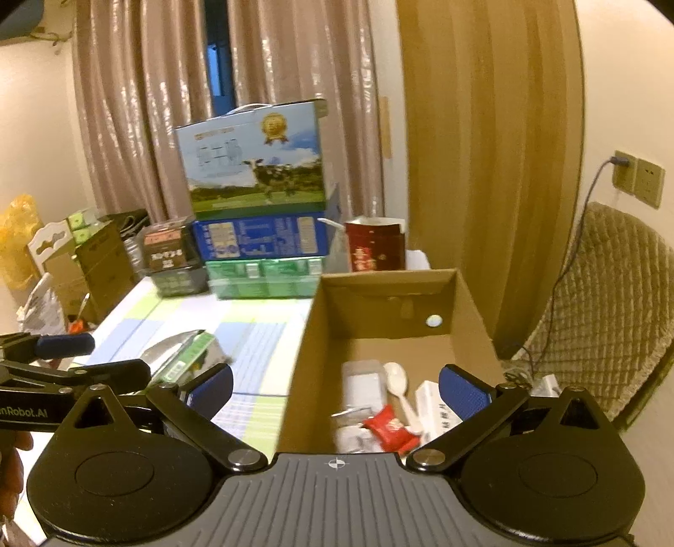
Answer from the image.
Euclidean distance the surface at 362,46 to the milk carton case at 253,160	1.109 m.
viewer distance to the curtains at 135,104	1.247 m.
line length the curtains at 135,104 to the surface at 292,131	1.493 m.
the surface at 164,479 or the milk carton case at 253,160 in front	The surface at 164,479.
